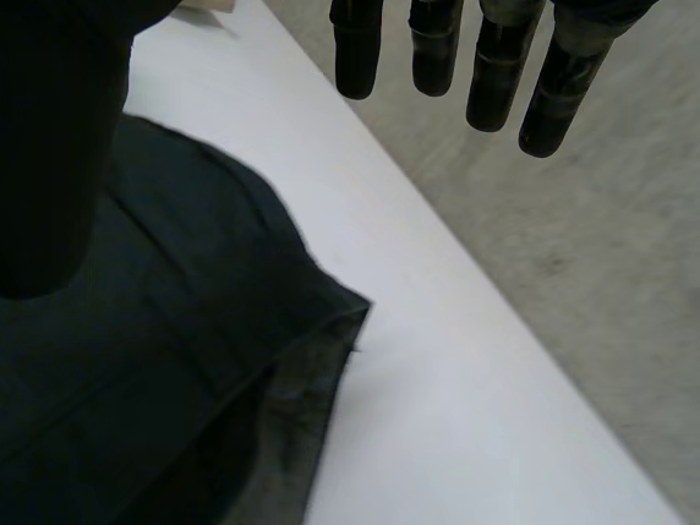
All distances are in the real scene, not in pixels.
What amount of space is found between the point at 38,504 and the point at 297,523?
11.9 centimetres

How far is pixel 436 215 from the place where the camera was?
65.0 centimetres

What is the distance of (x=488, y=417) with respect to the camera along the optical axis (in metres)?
0.411

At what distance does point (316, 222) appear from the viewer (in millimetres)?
446

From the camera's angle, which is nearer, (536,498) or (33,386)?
(33,386)

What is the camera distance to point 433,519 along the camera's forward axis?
30.2cm

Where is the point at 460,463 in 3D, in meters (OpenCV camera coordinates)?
(0.081, 0.147, 0.352)

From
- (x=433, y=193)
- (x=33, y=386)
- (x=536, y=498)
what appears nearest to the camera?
(x=33, y=386)

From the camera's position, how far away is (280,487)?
0.824 feet

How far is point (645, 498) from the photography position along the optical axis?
1.617 ft

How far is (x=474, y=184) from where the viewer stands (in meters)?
0.623

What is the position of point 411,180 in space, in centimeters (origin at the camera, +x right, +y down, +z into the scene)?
(8.6, -11.5, 67.7)

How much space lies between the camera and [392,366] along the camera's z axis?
377mm

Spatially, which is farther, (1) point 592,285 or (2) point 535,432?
(1) point 592,285

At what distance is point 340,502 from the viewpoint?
27.0 centimetres

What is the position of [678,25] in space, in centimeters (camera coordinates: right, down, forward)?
(32.3, -23.4, 47.9)

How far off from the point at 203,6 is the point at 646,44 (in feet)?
1.610

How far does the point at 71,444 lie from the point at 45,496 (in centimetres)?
2.0

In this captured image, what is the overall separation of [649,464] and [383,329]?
36.4 centimetres

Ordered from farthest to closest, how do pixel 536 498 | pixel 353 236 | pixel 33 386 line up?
pixel 353 236, pixel 536 498, pixel 33 386

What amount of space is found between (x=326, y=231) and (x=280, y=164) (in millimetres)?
88

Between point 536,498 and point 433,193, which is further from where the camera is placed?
point 433,193

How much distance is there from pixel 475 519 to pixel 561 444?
0.178m
